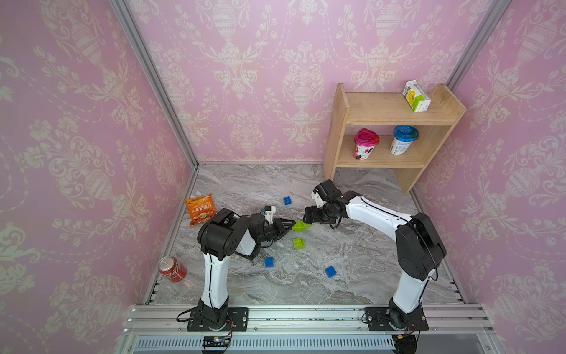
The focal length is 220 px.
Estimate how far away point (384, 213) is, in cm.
56.1
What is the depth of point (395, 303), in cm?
65.7
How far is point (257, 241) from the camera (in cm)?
81.5
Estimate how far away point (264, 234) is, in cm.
86.0
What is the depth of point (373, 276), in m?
0.847
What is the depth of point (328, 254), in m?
0.902
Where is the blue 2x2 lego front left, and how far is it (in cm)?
(270, 262), 86.2 cm
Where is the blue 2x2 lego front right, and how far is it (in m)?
(330, 272), 0.838 m
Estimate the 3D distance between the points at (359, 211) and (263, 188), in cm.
60.3
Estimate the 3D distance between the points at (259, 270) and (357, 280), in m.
0.380
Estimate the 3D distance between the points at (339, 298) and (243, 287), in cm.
35.7
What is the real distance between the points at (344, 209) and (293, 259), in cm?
35.7
